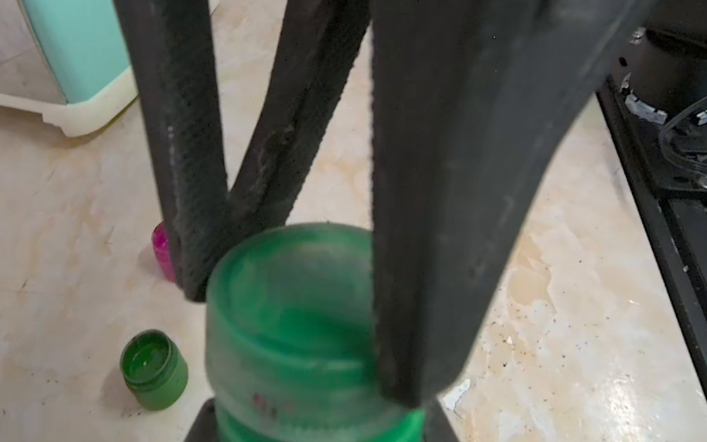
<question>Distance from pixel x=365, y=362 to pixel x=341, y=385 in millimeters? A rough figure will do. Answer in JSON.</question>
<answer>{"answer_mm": 4}</answer>
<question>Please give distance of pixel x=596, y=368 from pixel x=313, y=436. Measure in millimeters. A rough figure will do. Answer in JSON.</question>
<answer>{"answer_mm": 306}</answer>
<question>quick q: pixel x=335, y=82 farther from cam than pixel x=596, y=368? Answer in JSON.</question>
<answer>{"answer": false}</answer>
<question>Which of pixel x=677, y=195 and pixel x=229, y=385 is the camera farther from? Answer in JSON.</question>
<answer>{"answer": "pixel x=677, y=195"}</answer>
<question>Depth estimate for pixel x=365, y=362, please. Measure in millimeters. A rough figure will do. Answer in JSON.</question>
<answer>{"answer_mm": 69}</answer>
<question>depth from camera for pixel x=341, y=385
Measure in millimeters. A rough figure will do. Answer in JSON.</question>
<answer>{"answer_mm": 69}</answer>
